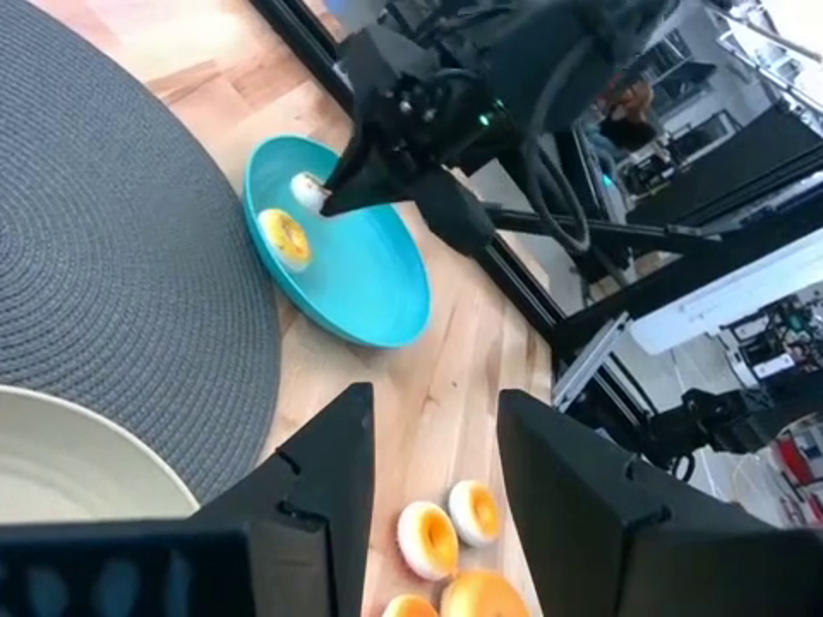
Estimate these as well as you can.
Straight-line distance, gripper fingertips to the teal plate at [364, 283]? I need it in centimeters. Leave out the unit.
37.4
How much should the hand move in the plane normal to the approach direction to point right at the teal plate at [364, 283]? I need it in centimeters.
3.7 to the left and 8.4 down
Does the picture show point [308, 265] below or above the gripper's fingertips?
above
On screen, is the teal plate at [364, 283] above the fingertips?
yes
